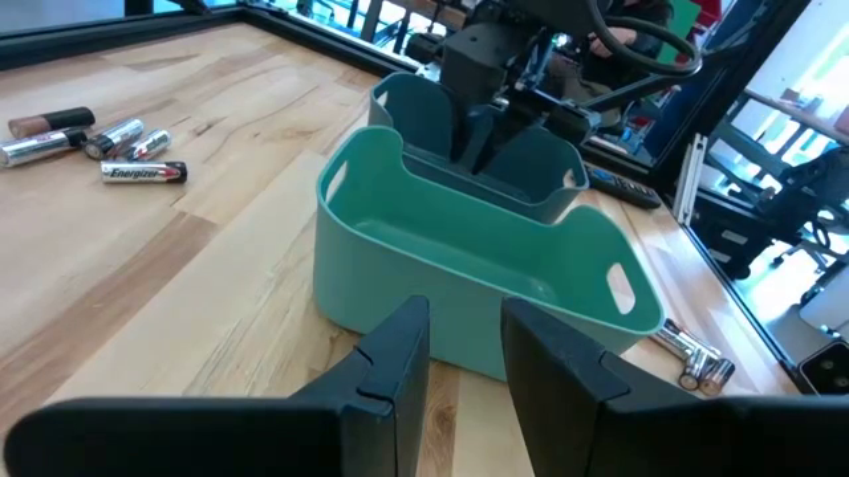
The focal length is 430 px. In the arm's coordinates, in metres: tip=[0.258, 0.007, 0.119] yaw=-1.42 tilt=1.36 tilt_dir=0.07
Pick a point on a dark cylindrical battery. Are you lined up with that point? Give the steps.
Dark cylindrical battery: at (169, 172)
Where the gripper would land if it went straight down: below the image
Offset right in the image ≈ -0.169 m
Offset up in the image ≈ 0.201 m
Image right, in the arm's axes = (cos(yaw), sin(yaw)) = (cos(-1.42), sin(-1.42)) = (0.150, -0.989)
Image up, in the arm's axes = (-sin(yaw), cos(yaw)) = (0.989, 0.150)
Move = offset right × image right + offset up × image up = -0.169 × (0.150, -0.989) + 0.201 × (0.989, 0.150) = (0.173, 0.197) m
Target = tip + move = (0.258, 0.007) + (0.173, 0.197) = (0.431, 0.204) m
Length of the move = √(0.173² + 0.197²) = 0.262 m
Lined up (within 0.02 m)? 0.262 ≥ 0.02, so no
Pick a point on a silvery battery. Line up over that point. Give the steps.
Silvery battery: at (116, 138)
Where the gripper would land if it went straight down: below the image
Offset right in the image ≈ -0.217 m
Offset up in the image ≈ 0.223 m
Image right, in the arm's axes = (cos(yaw), sin(yaw)) = (cos(-1.42), sin(-1.42)) = (0.150, -0.989)
Image up, in the arm's axes = (-sin(yaw), cos(yaw)) = (0.989, 0.150)
Move = offset right × image right + offset up × image up = -0.217 × (0.150, -0.989) + 0.223 × (0.989, 0.150) = (0.188, 0.248) m
Target = tip + move = (0.258, 0.007) + (0.188, 0.248) = (0.446, 0.255) m
Length of the move = √(0.188² + 0.248²) = 0.311 m
Lined up to begin with (within 0.02 m)? 0.311 ≥ 0.02, so no
